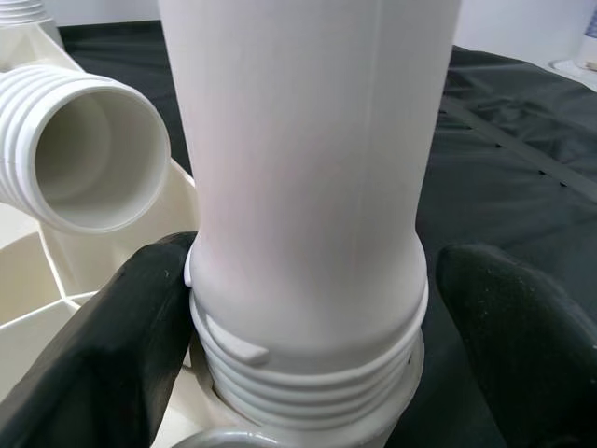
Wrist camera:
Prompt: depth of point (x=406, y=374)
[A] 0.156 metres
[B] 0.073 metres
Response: B

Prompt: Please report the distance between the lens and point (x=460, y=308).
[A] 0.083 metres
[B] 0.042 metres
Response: A

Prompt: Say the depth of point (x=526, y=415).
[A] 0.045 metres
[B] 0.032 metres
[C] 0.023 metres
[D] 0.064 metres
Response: D

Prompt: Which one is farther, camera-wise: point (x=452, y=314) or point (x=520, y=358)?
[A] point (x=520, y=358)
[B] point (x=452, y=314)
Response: B

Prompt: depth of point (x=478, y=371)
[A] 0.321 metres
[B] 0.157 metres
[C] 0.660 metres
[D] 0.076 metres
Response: D

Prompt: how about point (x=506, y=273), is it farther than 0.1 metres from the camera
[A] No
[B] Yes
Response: A

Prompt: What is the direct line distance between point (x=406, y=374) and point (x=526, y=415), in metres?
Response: 0.021 metres

